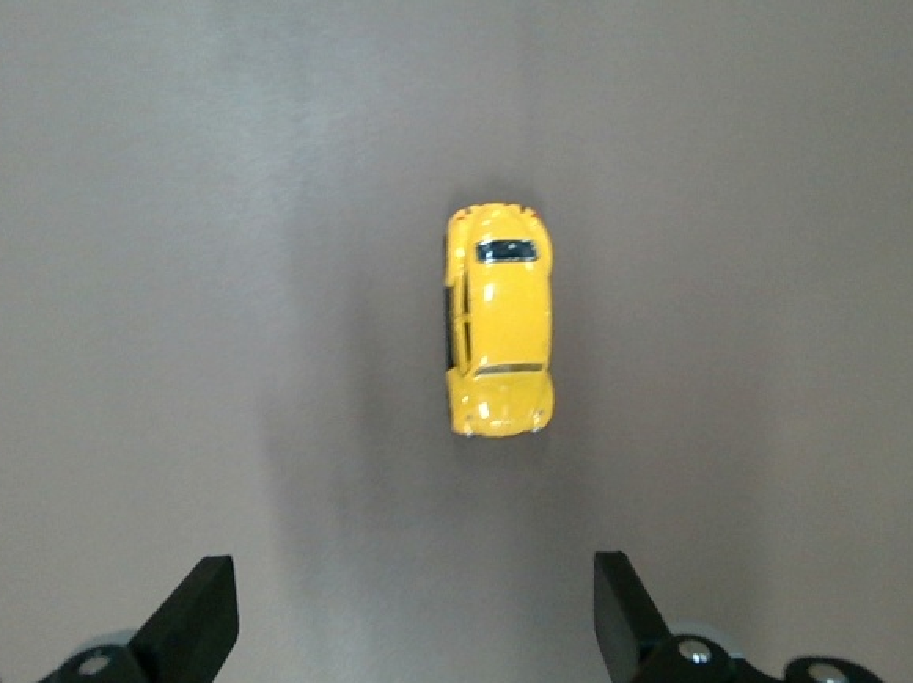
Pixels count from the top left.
gripper lateral delta to the car near <498, 319> ... Right 0.03 m
fingertip plane to the car near <498, 319> ... 0.11 m
tool-frame up/down offset to the car near <498, 319> ... Up 0.06 m
